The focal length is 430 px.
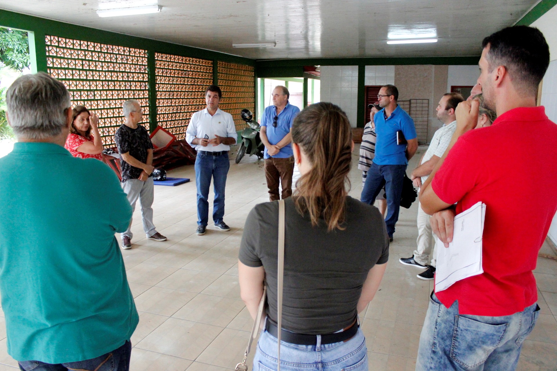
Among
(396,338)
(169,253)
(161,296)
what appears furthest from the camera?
(169,253)

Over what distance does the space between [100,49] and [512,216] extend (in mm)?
8754

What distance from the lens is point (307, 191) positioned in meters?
1.22

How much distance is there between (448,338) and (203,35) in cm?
932

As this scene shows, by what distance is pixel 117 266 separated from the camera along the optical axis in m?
1.51

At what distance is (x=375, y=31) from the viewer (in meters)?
8.91

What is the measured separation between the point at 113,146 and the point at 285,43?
4.95 metres

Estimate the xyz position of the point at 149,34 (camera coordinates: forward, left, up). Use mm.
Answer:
(9164, 2778, 3258)

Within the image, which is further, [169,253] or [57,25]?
[57,25]

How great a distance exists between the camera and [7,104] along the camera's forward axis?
131 centimetres

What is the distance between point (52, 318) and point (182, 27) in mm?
7936

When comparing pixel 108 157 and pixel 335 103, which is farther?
pixel 335 103

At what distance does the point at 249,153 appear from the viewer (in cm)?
1082

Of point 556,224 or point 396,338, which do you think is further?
point 556,224

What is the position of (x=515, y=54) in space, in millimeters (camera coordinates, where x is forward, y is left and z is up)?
(1261, -700, 387)

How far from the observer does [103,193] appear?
1396mm

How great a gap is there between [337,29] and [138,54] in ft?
14.5

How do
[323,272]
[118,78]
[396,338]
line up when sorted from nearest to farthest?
[323,272], [396,338], [118,78]

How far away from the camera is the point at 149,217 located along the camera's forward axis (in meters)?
4.82

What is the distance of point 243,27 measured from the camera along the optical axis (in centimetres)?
831

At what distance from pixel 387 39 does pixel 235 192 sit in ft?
18.5

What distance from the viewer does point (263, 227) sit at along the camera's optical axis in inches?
47.3

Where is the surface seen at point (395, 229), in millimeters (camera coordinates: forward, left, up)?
(5312, -1458, -551)
